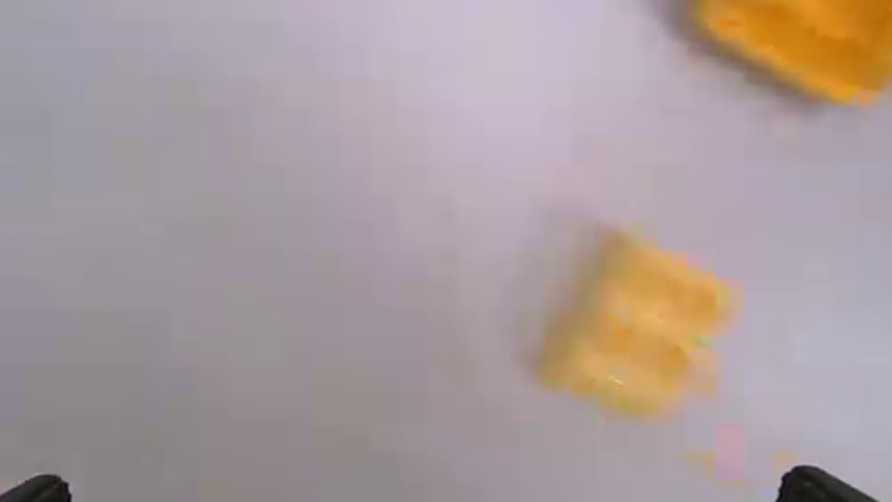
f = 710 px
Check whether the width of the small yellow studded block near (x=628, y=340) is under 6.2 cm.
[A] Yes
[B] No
[A] Yes
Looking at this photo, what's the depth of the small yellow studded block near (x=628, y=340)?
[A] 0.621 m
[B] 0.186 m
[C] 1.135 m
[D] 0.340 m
[B] 0.186 m
